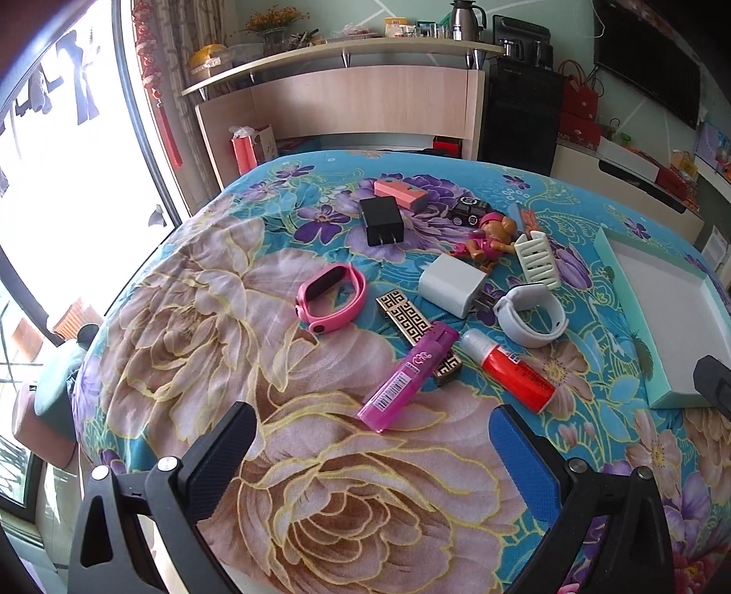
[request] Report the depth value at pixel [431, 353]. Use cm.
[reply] Roughly 16.8 centimetres.
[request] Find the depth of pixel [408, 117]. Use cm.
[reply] 114.4 centimetres.
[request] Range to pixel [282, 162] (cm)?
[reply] Around 45.6 centimetres.
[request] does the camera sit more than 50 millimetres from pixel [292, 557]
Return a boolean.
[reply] true
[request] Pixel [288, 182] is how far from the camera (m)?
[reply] Close to 0.388 metres.
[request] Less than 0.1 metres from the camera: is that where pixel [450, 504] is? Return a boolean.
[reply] false
